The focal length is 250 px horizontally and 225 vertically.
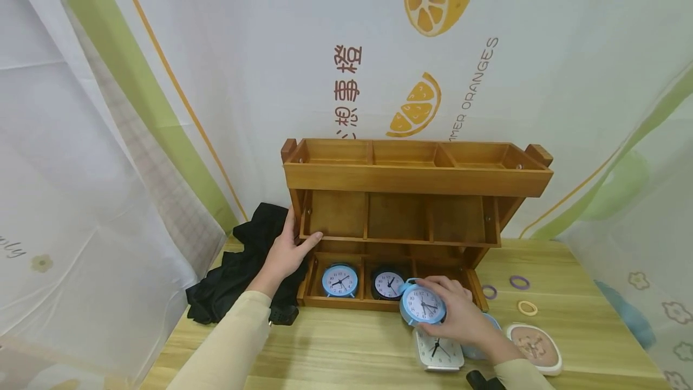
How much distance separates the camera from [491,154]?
0.475m

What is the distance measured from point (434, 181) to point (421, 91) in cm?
18.0

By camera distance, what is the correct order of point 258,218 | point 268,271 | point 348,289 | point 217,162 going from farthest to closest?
1. point 258,218
2. point 348,289
3. point 217,162
4. point 268,271

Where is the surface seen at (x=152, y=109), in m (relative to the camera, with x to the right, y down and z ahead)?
(-0.322, -0.157, 0.417)

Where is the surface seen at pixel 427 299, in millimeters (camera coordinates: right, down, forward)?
(166, 237, 522)

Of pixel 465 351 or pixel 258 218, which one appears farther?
pixel 258 218

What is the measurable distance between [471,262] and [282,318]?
455 mm

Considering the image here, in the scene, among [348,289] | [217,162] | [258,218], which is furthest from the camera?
[258,218]

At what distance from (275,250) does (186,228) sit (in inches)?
9.96

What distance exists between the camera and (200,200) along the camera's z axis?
0.613 metres

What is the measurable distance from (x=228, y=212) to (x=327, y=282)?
0.342 meters

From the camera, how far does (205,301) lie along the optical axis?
56.2cm

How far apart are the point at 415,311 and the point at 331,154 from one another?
384mm

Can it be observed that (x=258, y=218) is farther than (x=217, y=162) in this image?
Yes

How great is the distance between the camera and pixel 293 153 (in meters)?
0.419

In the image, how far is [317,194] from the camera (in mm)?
579

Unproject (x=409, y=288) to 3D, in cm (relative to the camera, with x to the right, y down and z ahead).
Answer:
(13.1, 21.9, 53.4)

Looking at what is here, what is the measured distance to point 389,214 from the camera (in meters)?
0.556

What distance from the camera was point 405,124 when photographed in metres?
0.482

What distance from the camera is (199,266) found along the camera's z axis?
0.637m

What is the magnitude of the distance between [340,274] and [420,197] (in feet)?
0.953

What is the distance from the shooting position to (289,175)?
0.400m

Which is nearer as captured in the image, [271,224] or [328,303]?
[328,303]
